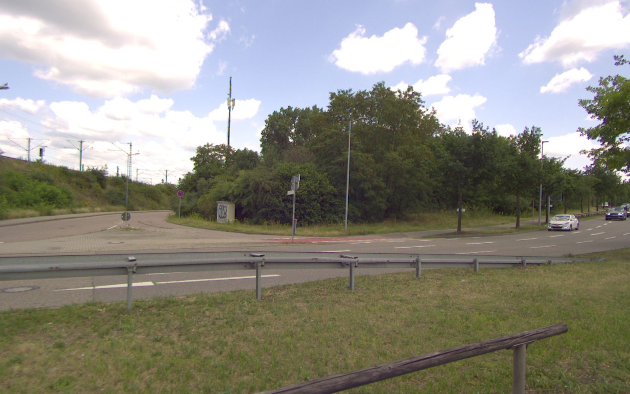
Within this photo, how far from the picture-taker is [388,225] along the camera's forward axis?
107ft

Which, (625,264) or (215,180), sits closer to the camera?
(625,264)

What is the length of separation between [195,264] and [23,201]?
3842 cm

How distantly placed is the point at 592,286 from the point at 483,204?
49.9 m

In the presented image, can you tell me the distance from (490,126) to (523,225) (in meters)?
11.5

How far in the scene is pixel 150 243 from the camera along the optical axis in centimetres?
1690

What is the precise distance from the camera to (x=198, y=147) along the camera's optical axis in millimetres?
51316

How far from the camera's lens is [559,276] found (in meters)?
8.93

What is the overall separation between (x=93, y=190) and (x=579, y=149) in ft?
195

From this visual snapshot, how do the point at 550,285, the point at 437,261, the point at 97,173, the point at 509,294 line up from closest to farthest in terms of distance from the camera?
the point at 509,294 → the point at 550,285 → the point at 437,261 → the point at 97,173

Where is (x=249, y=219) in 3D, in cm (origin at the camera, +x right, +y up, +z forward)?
(-581, -195, 3424)

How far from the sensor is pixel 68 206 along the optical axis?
38.8m

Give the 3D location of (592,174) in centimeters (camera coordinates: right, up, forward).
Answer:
(4390, 345, 6434)

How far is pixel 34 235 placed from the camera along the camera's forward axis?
1920cm

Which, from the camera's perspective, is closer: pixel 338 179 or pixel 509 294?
pixel 509 294

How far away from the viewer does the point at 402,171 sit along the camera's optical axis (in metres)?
37.6

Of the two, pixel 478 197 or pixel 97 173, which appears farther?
pixel 97 173

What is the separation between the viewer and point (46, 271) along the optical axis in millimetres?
5302

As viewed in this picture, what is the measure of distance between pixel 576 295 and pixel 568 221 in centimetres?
3603

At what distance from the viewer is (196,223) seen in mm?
32387

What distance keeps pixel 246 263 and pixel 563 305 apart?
506 cm

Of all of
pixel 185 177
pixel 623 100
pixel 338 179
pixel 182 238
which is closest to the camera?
pixel 623 100

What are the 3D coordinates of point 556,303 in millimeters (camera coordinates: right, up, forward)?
(3750, -1593, 6222)
